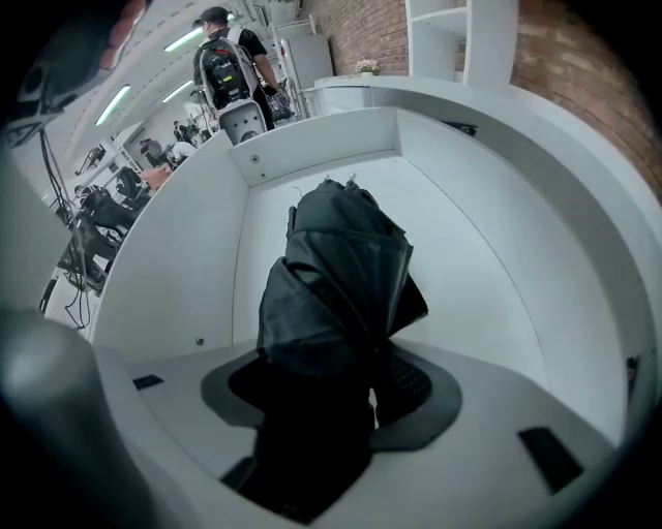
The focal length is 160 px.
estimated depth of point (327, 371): 7 centimetres.
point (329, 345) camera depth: 7 centimetres.
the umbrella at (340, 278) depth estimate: 8 centimetres.
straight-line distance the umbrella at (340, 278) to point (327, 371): 5 centimetres.
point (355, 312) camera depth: 8 centimetres.
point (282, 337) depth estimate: 7 centimetres.
